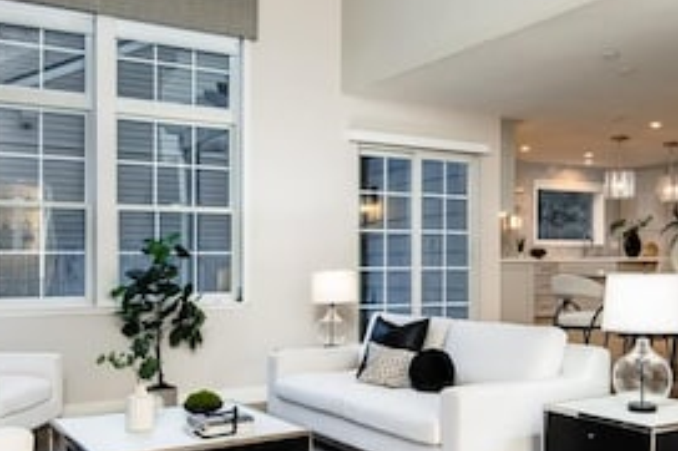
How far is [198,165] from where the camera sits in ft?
23.2

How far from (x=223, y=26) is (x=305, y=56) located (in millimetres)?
801

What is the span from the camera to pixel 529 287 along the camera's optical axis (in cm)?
927

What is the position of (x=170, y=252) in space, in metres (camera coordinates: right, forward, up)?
(-1.18, 6.47, -0.18)

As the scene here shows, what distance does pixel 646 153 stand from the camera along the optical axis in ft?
41.8

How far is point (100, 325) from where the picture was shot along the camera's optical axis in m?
6.50

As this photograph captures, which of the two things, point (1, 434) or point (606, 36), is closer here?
point (1, 434)

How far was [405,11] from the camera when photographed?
6.82 m

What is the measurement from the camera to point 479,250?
856 cm

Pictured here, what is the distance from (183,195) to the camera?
23.0ft

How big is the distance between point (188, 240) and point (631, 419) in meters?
4.08

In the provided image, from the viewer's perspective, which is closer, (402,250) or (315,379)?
(315,379)

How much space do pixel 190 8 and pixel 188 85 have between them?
60 centimetres

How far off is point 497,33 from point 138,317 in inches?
125

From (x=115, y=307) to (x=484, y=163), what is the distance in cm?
387

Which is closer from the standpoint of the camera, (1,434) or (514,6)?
(1,434)

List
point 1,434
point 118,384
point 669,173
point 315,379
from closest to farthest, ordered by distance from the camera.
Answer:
point 1,434, point 315,379, point 118,384, point 669,173

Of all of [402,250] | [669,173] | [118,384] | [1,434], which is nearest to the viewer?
[1,434]

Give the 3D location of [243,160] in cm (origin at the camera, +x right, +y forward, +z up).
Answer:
(-76, 719, 53)

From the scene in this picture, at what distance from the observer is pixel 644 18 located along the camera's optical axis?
5.28m

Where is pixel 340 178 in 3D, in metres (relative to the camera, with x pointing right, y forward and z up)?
(0.02, 7.64, 0.41)

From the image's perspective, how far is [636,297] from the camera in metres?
3.86

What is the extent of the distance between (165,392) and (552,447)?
2.95m
